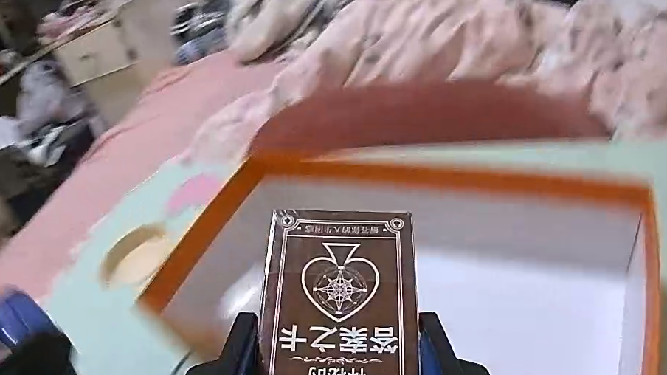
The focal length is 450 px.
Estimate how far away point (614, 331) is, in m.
0.193
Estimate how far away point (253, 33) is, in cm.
116.2
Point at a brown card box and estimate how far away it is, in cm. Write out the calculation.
Pixel: (341, 370)
Edge pixels: (259, 333), (416, 337)
Span in pixels = sqrt((416 - 259)^2 + (337 - 333)^2) = 157 px
Real span: about 4.0 cm
Distance from the camera = focal length * real span / span in pixels = 450 * 4.0 / 157 = 11.5 cm
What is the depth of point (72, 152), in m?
1.439
